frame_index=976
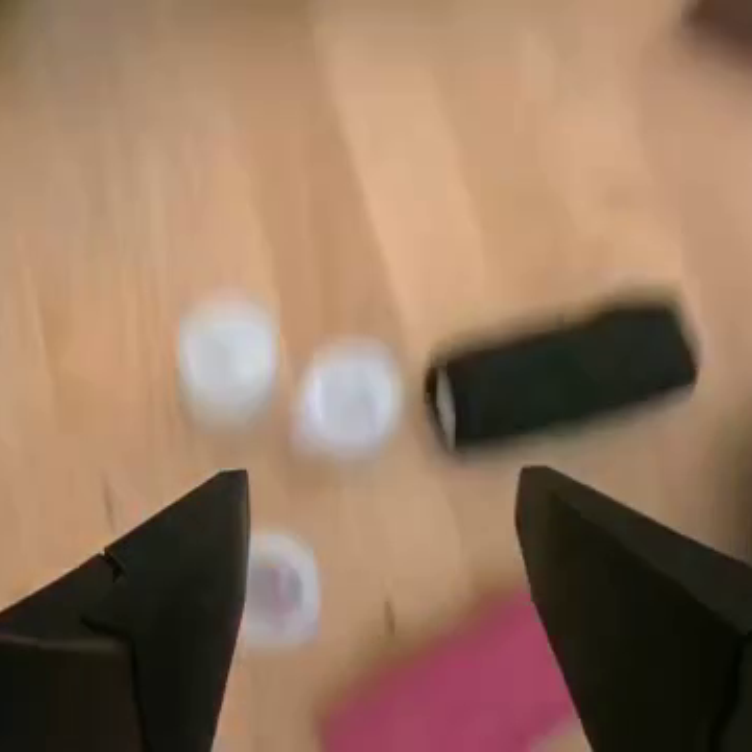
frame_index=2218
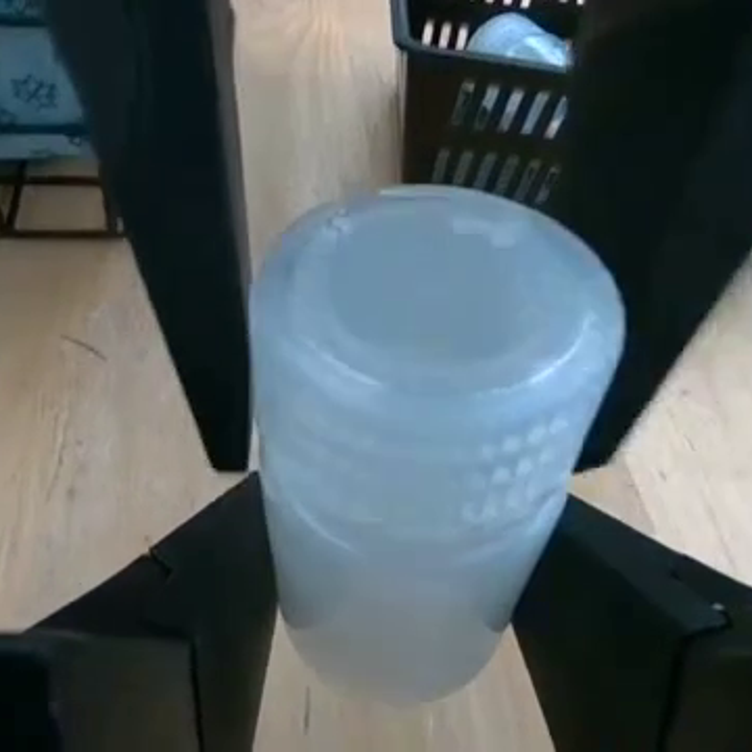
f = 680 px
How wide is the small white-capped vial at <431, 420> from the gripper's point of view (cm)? ~3.4 cm.
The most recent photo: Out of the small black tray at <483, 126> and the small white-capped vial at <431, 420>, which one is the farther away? The small black tray.
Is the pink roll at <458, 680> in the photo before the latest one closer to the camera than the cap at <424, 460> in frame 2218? No.
